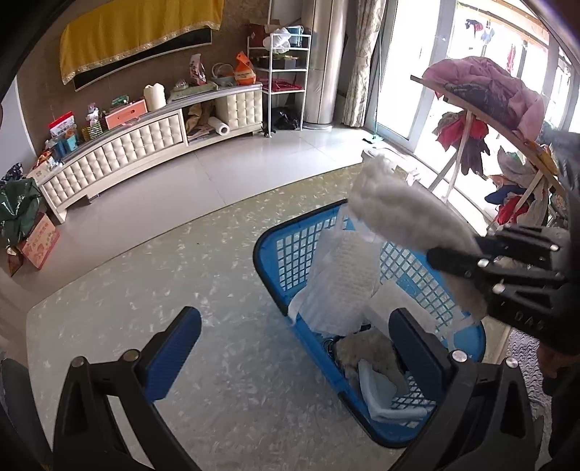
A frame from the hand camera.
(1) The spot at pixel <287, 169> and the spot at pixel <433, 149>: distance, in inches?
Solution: It comes to 46.4 inches.
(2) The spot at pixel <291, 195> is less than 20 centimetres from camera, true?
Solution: no
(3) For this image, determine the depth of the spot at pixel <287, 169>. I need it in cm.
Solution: Somewhere near 125.3 centimetres.
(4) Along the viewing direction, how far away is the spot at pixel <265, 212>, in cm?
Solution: 42.1 centimetres or so.
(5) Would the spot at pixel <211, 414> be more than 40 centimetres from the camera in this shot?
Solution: no
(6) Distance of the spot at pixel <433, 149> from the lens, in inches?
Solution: Depth: 54.0 inches.
